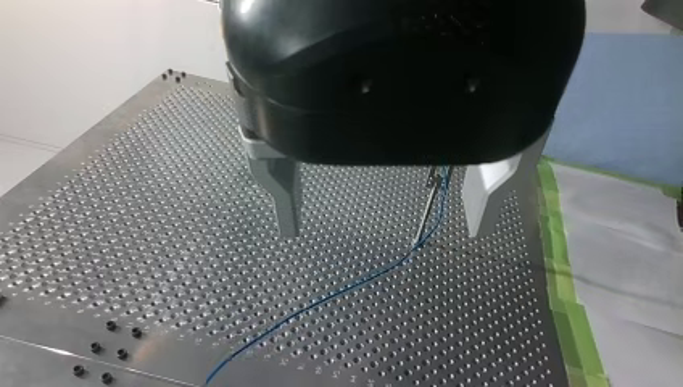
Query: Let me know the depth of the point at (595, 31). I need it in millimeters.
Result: 1480
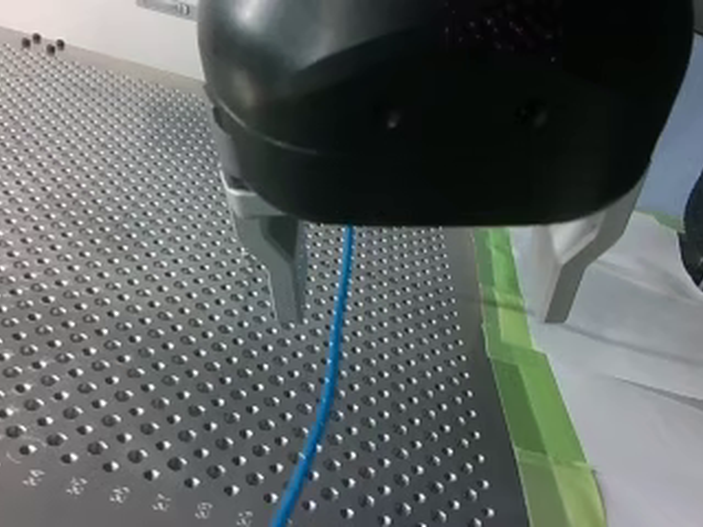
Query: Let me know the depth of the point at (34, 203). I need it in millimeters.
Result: 522
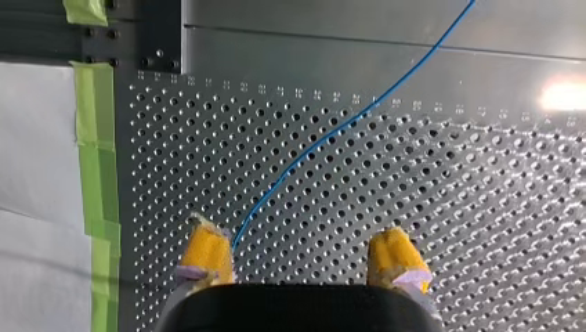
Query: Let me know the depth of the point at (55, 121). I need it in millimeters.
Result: 505
